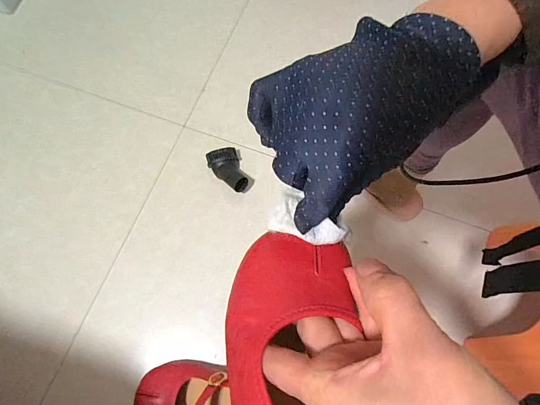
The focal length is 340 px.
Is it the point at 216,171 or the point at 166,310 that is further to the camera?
the point at 216,171

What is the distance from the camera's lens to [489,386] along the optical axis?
13.3 centimetres

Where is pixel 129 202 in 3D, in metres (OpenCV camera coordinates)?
(-0.300, -0.001, 0.729)

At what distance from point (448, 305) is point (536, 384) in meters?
0.203

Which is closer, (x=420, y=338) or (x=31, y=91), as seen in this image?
(x=420, y=338)

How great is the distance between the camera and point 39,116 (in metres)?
0.774

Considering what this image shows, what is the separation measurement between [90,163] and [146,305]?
336 millimetres

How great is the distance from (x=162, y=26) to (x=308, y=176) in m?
0.840

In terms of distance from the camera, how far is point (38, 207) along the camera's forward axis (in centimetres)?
70.2

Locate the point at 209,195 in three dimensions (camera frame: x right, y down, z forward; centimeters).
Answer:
(-13.0, -1.5, 74.1)

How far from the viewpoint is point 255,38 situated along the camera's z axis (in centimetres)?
84.9

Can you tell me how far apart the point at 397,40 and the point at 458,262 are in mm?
620

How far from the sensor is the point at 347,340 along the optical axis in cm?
20.1

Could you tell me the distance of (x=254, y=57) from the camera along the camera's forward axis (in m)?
0.829

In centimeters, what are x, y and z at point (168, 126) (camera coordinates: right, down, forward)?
(-23.5, -17.4, 79.1)

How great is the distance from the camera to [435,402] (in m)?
0.132

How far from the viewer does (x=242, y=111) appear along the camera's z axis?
2.580ft

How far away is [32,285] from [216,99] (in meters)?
0.545

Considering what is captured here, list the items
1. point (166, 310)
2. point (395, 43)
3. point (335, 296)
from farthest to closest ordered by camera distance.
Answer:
point (166, 310) → point (335, 296) → point (395, 43)

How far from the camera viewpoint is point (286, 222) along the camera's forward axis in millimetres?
247

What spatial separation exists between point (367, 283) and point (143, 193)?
0.657 m

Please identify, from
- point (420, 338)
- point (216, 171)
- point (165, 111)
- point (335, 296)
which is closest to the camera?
point (420, 338)

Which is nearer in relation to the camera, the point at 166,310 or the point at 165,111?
the point at 166,310
